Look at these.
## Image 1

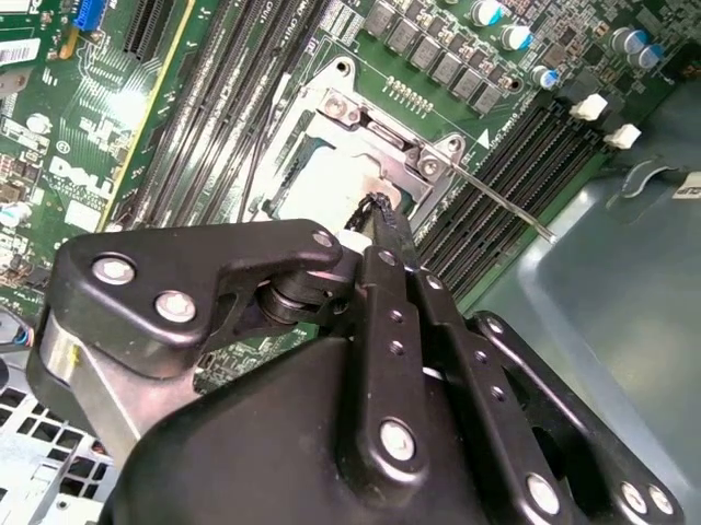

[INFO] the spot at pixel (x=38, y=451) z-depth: 24.1 cm
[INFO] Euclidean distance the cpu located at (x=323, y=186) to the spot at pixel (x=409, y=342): 10.9 cm
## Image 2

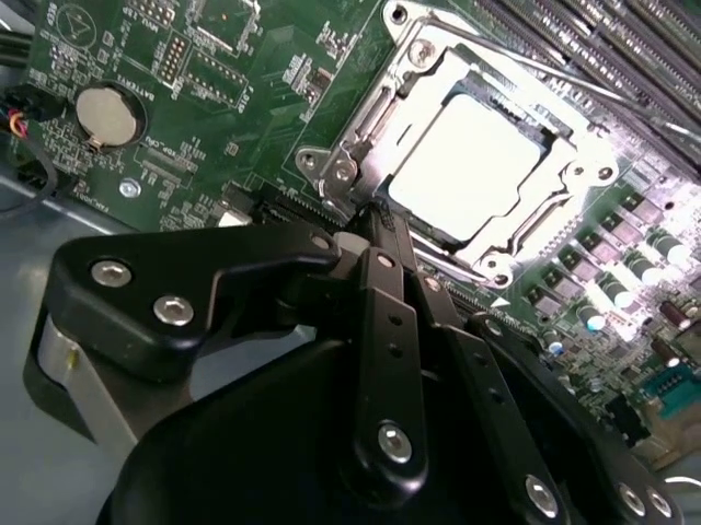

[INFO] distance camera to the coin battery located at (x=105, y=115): 14.7 cm
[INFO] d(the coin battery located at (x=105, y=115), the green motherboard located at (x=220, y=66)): 4.3 cm
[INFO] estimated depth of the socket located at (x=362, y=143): 15.1 cm
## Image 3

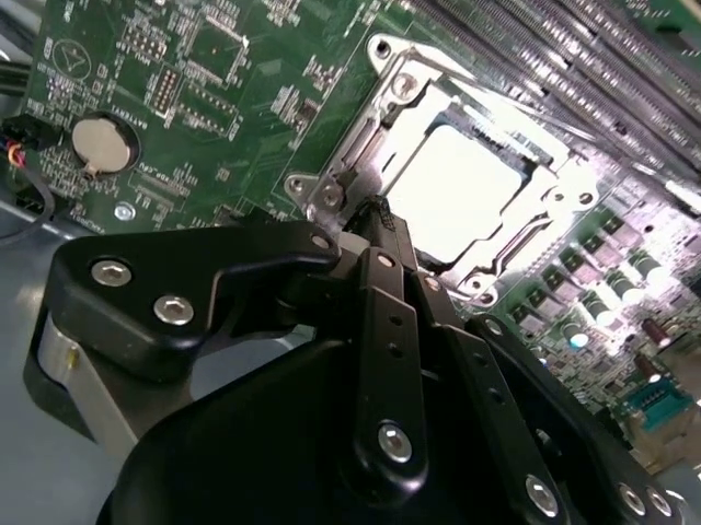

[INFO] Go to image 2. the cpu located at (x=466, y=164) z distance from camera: 15.1 cm
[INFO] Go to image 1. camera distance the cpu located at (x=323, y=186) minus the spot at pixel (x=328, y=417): 11.2 cm
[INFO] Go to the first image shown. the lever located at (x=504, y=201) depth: 19.7 cm
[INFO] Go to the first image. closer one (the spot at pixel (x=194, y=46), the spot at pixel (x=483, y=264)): the spot at pixel (x=194, y=46)
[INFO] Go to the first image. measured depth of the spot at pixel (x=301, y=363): 8.2 cm
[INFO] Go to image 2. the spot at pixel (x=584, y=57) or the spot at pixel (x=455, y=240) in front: the spot at pixel (x=584, y=57)
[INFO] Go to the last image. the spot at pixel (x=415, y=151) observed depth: 15.0 cm
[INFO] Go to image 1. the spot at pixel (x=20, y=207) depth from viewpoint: 19.2 cm
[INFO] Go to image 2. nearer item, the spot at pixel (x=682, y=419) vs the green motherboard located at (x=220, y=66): the green motherboard located at (x=220, y=66)
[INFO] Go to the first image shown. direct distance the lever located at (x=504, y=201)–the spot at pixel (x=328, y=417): 15.3 cm
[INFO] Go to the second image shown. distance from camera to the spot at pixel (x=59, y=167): 16.3 cm
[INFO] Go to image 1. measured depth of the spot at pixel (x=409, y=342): 9.0 cm
